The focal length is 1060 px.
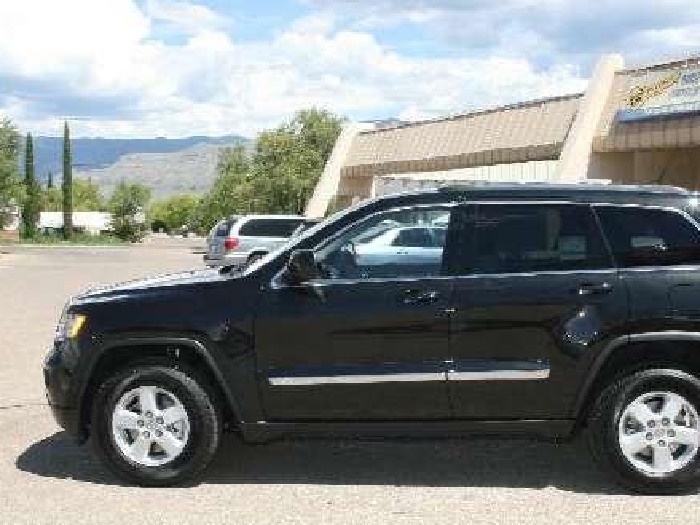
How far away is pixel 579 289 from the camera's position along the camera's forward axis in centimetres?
599

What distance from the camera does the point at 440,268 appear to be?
6123 millimetres

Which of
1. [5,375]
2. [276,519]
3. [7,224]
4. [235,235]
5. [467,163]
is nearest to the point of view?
[276,519]

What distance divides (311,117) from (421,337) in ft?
197

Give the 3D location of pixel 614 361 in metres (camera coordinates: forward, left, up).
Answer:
(6.05, -1.52, -0.57)

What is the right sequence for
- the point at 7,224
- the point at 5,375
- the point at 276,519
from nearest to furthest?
the point at 276,519 < the point at 5,375 < the point at 7,224

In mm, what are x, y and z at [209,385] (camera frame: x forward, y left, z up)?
(6236, 825, -723)

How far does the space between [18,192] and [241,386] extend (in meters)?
74.2

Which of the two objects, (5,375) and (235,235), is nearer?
(5,375)

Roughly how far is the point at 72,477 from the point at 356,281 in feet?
6.92

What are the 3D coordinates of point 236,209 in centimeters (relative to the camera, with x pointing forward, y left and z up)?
(6973, 745, 346)

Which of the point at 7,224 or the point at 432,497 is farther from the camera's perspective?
the point at 7,224

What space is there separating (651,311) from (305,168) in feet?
186

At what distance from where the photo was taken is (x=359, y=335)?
19.8 ft

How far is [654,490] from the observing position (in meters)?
5.94

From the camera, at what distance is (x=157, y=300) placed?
620cm

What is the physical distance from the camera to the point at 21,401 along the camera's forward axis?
29.9 ft

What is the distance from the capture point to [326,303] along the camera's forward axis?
6.08 m

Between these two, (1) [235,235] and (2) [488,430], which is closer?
(2) [488,430]

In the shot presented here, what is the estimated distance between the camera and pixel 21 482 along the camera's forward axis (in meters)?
6.31

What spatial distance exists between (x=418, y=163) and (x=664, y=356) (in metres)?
33.6

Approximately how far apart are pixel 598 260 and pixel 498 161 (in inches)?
1156

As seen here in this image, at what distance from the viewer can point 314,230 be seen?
635 cm
